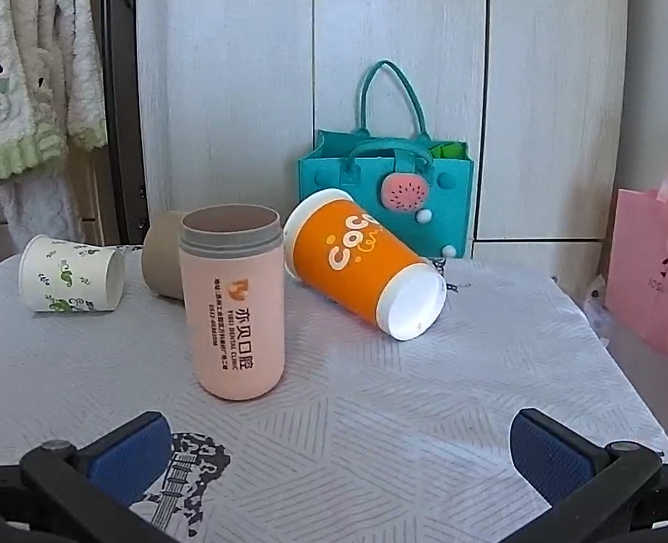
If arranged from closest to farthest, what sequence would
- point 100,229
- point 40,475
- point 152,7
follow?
point 40,475, point 152,7, point 100,229

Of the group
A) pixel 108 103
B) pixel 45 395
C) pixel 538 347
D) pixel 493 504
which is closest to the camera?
pixel 493 504

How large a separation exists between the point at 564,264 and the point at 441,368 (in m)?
0.962

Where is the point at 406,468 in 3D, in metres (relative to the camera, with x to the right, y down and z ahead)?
(0.040, 0.108, 0.277)

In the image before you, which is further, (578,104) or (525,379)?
(578,104)

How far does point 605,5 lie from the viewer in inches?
37.98

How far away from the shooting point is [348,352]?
38.7 cm

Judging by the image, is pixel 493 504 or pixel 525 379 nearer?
pixel 493 504

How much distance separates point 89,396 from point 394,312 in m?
0.227

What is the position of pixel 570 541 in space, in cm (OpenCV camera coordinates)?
(3.1, 3.5, 5.8)

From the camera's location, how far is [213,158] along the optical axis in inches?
41.25

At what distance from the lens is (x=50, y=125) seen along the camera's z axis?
2.546 feet

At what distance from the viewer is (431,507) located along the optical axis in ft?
0.819

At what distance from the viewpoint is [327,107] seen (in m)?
1.026

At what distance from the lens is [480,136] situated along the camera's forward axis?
42.02 inches

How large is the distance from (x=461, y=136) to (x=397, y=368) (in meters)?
0.809

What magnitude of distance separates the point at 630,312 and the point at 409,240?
465 millimetres

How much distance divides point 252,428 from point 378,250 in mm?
172

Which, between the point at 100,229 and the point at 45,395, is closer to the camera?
the point at 45,395

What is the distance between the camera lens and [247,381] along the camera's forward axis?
318mm

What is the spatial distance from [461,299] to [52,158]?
702 millimetres

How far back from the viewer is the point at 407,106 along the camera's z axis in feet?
3.369

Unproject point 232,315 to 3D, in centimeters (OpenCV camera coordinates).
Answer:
(-5.7, 2.4, 29.7)
